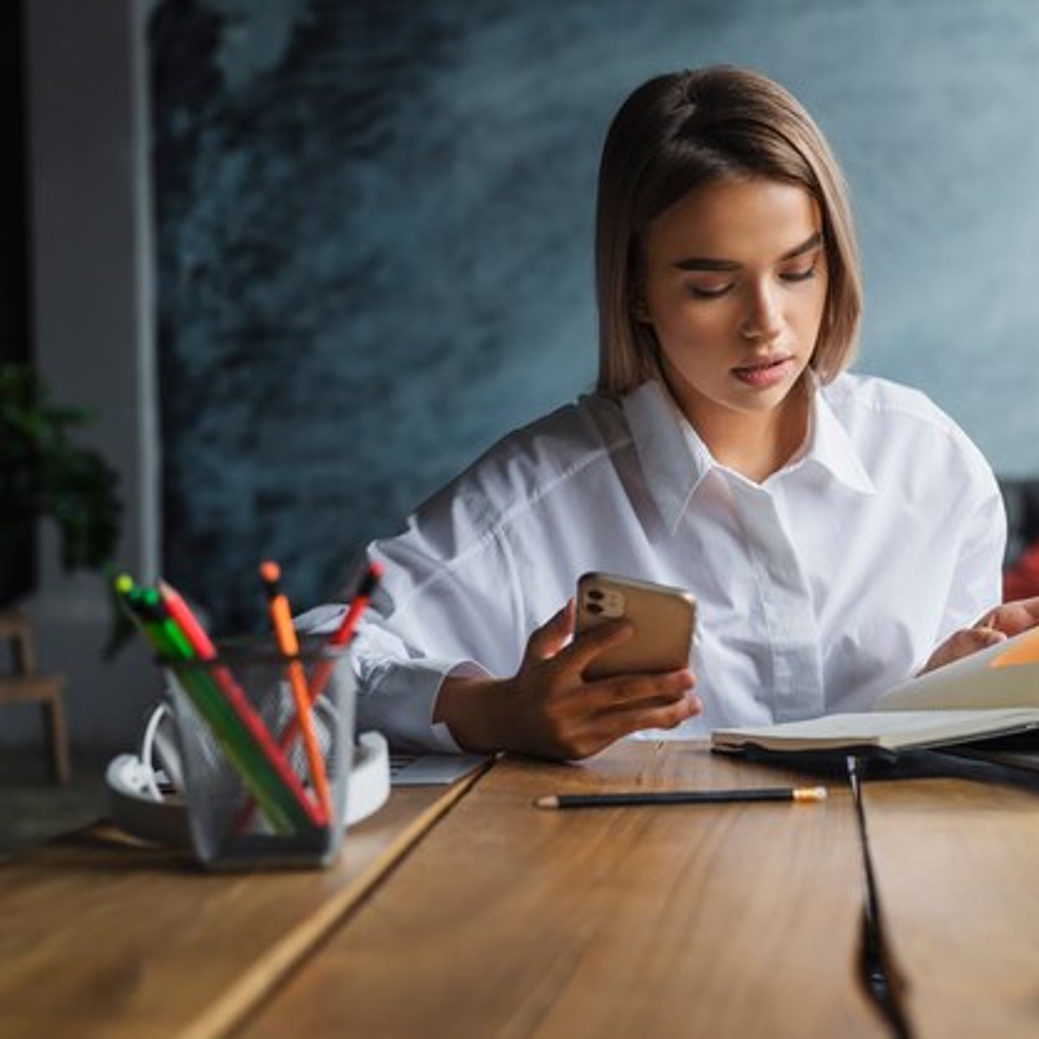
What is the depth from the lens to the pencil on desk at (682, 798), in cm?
117.5
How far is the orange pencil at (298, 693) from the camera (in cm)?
96.7
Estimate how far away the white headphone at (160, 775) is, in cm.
107.2
